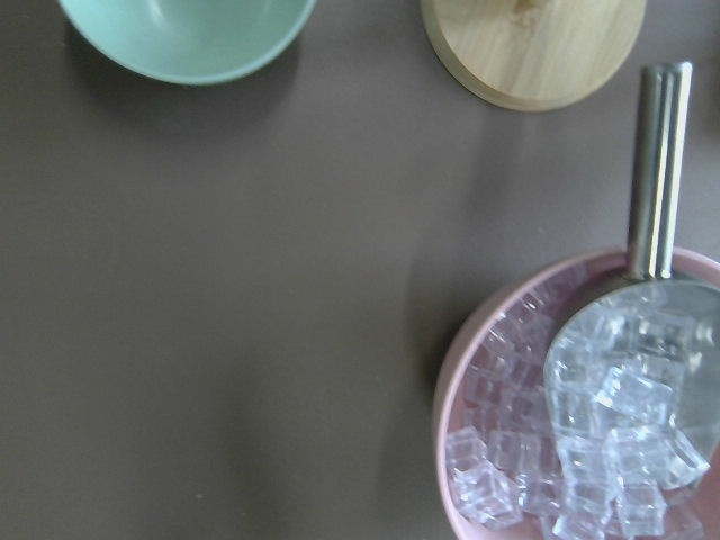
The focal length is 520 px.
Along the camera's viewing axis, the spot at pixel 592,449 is 27 cm out.
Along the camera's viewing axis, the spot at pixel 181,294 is 33 cm out.
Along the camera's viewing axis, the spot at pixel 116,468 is 33 cm out.
